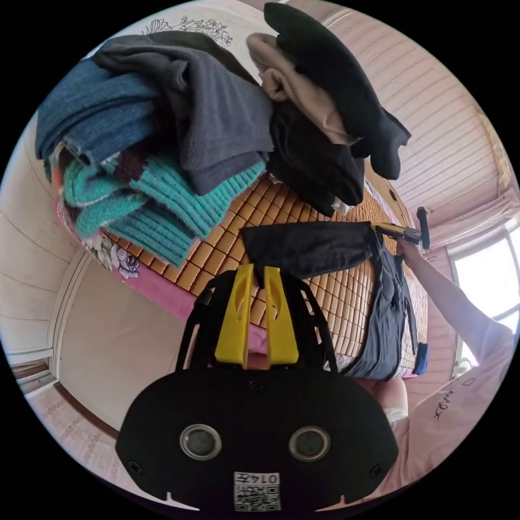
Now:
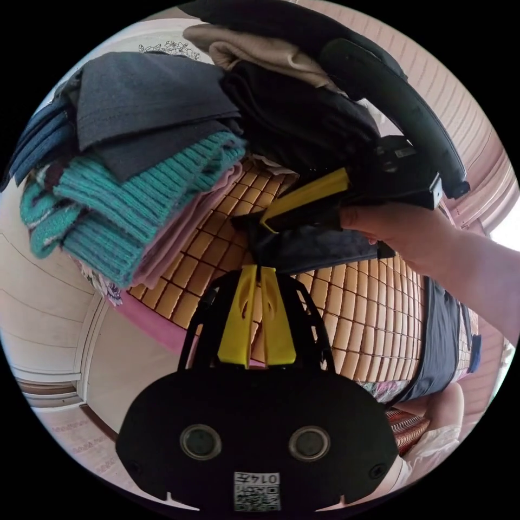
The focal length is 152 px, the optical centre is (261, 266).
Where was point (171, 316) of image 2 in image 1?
[190, 289]
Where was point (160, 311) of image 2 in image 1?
[180, 284]
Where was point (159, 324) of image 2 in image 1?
[178, 295]
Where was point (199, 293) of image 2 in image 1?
[213, 274]
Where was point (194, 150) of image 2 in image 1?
[241, 177]
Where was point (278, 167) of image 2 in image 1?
[278, 179]
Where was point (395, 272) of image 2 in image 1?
[349, 275]
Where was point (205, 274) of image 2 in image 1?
[218, 259]
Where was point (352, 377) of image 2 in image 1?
hidden
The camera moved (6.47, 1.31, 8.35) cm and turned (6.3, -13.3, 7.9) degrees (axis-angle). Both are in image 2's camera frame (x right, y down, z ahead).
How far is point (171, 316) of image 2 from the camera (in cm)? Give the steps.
Same point in image 1: (190, 289)
Lens distortion: too large to triangulate
Depth: about 17.6 cm
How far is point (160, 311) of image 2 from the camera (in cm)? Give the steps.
Same point in image 1: (180, 284)
Lens distortion: too large to triangulate
Depth: about 17.5 cm
